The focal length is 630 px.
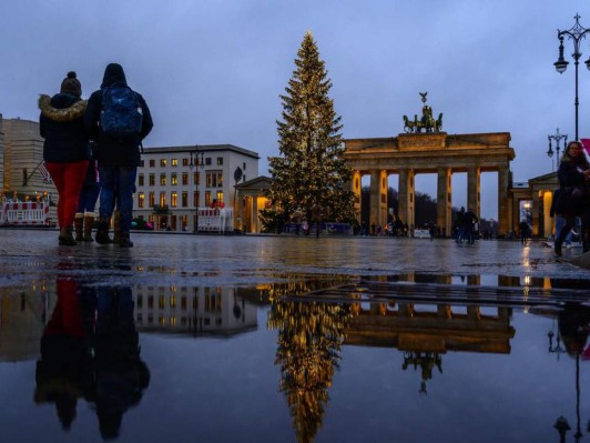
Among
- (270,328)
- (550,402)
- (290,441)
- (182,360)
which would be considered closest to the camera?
(290,441)

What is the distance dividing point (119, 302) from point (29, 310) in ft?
1.31

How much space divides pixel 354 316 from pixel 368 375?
1050 millimetres

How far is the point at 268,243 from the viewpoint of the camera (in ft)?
58.8

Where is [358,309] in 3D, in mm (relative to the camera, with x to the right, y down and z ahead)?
(278, 382, 2726)

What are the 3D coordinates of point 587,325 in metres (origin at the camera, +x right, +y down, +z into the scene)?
(1.06, 0.38, 2.28)

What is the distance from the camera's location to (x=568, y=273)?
5695mm

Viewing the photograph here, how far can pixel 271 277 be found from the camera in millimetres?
4793

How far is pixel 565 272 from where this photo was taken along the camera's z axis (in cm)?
592

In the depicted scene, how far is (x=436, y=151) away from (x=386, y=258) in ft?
218

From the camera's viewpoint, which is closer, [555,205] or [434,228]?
[555,205]

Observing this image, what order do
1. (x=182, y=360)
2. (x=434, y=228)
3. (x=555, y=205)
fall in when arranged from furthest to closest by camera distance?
(x=434, y=228) → (x=555, y=205) → (x=182, y=360)

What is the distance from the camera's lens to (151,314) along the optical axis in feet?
8.10

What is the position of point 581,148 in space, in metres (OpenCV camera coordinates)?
(4.62, -1.18, 10.09)

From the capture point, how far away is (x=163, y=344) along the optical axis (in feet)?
5.91

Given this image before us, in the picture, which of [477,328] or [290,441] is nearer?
[290,441]

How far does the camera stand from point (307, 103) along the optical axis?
47155mm

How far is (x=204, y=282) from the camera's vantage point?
4.09 meters

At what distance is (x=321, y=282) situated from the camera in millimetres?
4293

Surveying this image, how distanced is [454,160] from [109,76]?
223 feet

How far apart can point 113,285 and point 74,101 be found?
20.5 ft

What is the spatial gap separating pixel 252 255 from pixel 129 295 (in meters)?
5.65
